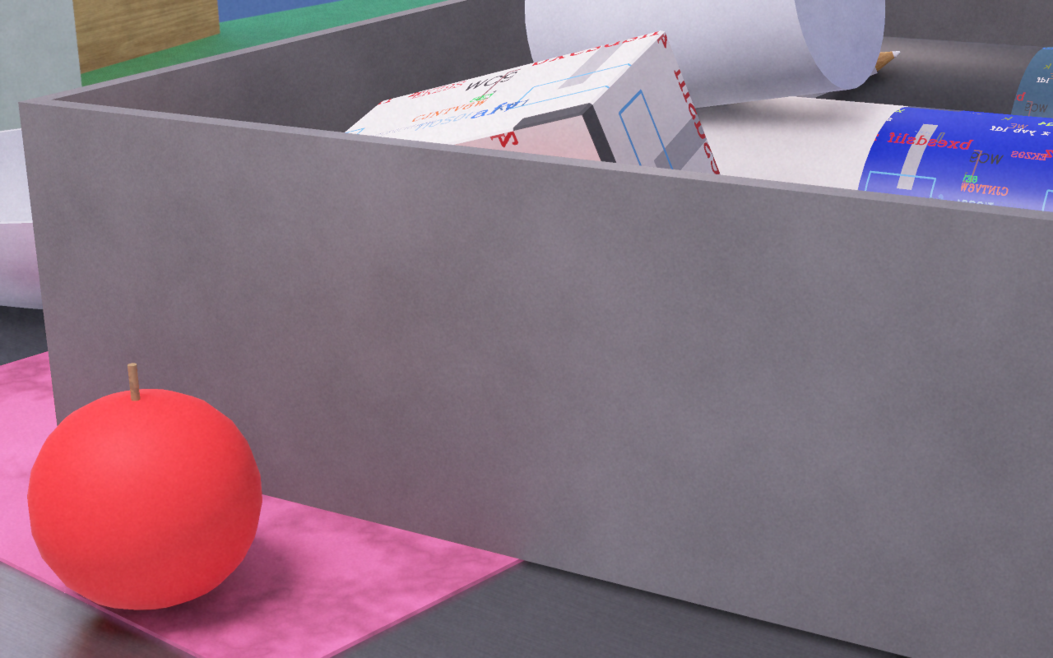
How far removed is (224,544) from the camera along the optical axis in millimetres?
497

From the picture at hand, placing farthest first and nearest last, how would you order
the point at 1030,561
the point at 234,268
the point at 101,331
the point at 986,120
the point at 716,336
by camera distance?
the point at 986,120 > the point at 101,331 > the point at 234,268 > the point at 716,336 > the point at 1030,561

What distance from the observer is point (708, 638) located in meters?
0.490

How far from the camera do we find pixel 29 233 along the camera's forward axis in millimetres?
725

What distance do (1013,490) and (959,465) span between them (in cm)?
1.4

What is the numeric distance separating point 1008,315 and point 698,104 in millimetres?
279

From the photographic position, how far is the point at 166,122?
22.29 inches

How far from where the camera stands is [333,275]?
546mm

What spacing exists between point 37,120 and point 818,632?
11.84 inches

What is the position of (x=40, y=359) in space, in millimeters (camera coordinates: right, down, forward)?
(-192, 12, 726)

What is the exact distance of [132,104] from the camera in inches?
24.94

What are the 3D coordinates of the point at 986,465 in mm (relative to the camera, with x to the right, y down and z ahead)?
(112, 33, 447)

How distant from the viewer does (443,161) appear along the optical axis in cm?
51.2

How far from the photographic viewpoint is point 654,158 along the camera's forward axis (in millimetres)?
584

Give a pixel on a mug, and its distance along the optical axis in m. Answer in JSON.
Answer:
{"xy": [727, 41], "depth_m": 0.656}

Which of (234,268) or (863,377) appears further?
(234,268)

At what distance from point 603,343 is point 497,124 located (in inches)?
4.23

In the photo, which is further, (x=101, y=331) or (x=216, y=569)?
(x=101, y=331)
